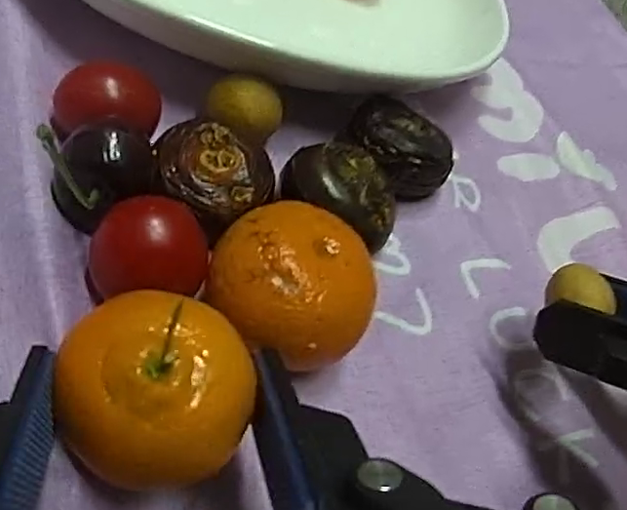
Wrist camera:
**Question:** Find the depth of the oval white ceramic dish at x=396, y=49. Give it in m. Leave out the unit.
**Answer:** 0.264

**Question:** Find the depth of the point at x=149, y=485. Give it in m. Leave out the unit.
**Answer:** 0.109

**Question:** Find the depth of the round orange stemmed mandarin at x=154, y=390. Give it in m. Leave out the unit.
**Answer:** 0.100

